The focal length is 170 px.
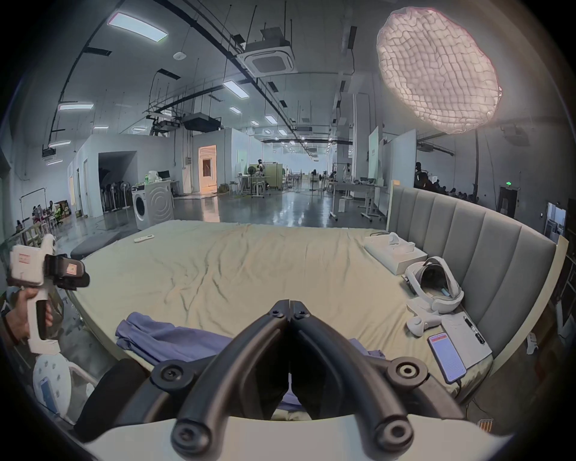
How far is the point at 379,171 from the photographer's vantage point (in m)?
3.450

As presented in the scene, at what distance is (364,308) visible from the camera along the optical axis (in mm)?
459

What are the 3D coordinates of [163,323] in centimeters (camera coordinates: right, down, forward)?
(-34.1, 25.4, 34.1)

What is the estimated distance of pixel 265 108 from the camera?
625.7 centimetres

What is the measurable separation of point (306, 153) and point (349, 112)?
8.462 ft

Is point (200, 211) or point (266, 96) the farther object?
point (266, 96)

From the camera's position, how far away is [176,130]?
580.1 centimetres

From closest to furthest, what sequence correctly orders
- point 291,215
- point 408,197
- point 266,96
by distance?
1. point 408,197
2. point 291,215
3. point 266,96

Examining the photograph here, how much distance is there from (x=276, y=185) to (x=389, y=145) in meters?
4.705

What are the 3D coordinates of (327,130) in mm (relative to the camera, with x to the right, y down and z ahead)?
(1810, -4566, 6832)

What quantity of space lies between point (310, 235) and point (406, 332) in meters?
0.785

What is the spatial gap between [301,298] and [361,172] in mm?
5870

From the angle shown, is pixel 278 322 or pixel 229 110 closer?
pixel 278 322

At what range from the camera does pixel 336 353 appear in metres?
0.056

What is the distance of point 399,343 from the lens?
12.32 inches

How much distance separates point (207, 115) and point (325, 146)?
17.738 ft

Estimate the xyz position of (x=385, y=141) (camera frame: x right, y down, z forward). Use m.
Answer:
(2.459, -2.256, 3.496)

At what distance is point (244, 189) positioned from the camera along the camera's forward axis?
677.4 cm

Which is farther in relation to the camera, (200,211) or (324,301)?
(200,211)

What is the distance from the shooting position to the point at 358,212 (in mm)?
3914

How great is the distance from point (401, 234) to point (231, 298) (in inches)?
39.22

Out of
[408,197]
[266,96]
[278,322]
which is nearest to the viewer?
[278,322]

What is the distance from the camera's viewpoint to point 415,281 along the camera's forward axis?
1.561 ft
